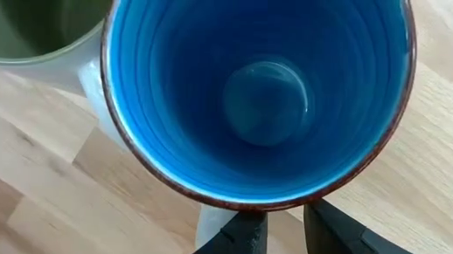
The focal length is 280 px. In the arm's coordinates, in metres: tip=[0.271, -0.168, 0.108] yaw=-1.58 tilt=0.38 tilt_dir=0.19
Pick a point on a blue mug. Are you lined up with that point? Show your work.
Blue mug: pixel (258, 85)
Going straight down, the gripper lands at: (283, 182)
Error right in the image ≈ -0.015 m
Error up in the image ≈ 0.061 m
Image right, in the arm's axes = (cos(yaw), sin(yaw)) = (cos(-1.58), sin(-1.58)) = (-0.009, -1.000)
Image up, in the arm's axes = (-sin(yaw), cos(yaw)) = (1.000, -0.009)
Move = error right × image right + error up × image up = -0.015 × (-0.009, -1.000) + 0.061 × (1.000, -0.009) = (0.061, 0.014) m
Target = tip + move = (0.271, -0.168) + (0.061, 0.014) = (0.332, -0.154) m
Distance to move = √(0.061² + 0.014²) = 0.063 m
Lined up (within 0.02 m)? 0.063 ≥ 0.02, so no
